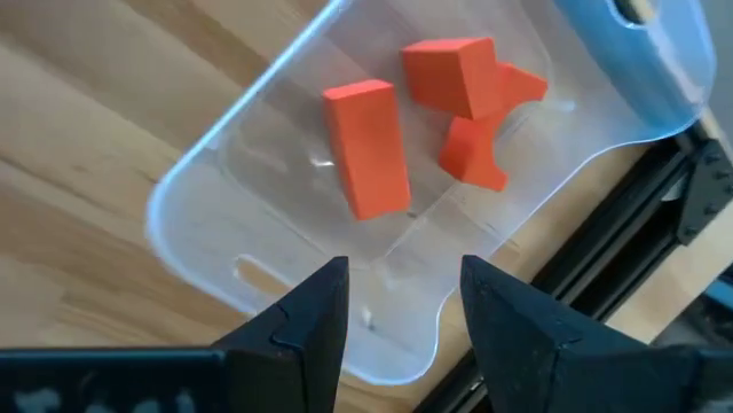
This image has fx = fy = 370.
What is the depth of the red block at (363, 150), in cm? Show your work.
Physical span ≈ 3.2 cm
Edges: (335, 155), (401, 144)
Span in the image = √((401 - 335)² + (155 - 144)²) = 67 px
Distance = focal length × physical span / span in the image = 370 × 3.2 / 67 = 17.7 cm
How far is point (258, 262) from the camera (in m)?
0.22
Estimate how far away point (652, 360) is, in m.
0.04
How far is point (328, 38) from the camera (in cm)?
18.3
